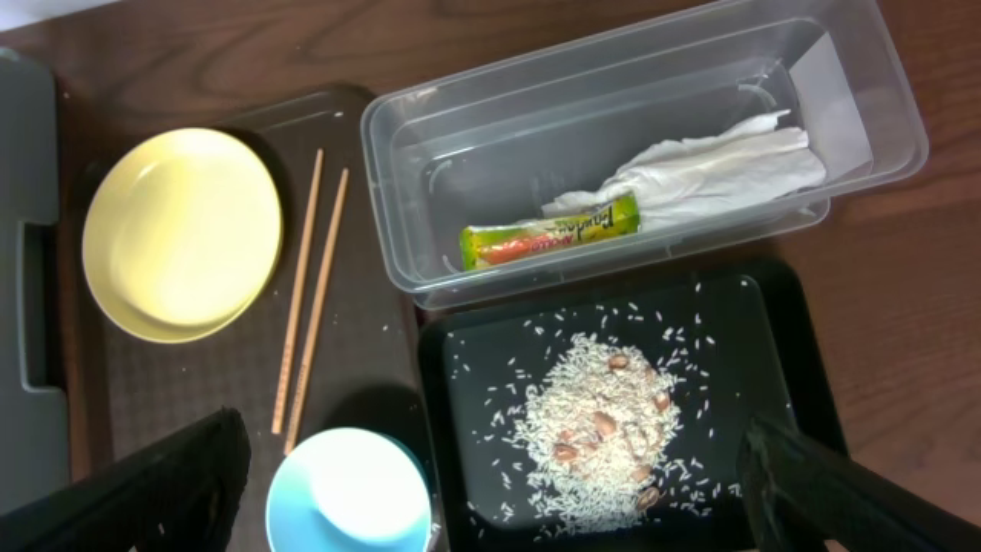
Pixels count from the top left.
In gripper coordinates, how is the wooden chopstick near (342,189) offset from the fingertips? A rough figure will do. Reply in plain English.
In the end effector's frame, the offset from the fingertips to the wooden chopstick near (342,189) is 12 centimetres left, 4 centimetres down and 34 centimetres forward.
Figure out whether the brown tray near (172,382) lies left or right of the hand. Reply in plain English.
Left, I think.
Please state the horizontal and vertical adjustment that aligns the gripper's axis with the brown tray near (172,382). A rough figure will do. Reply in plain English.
The sideways and vertical offset from the gripper's axis to the brown tray near (172,382) is 27 centimetres left and 19 centimetres down.
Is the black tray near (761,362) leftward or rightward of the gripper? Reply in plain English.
Right, that's it.
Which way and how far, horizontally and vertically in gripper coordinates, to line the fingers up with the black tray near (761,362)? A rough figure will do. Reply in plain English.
In the gripper's own frame, pointing the fingers straight at the black tray near (761,362) calls for a shift of 20 centimetres right and 14 centimetres down.
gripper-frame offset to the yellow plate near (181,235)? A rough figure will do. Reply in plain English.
The hand-frame displacement from the fingertips to the yellow plate near (181,235) is 27 centimetres left, 8 centimetres down and 34 centimetres forward.
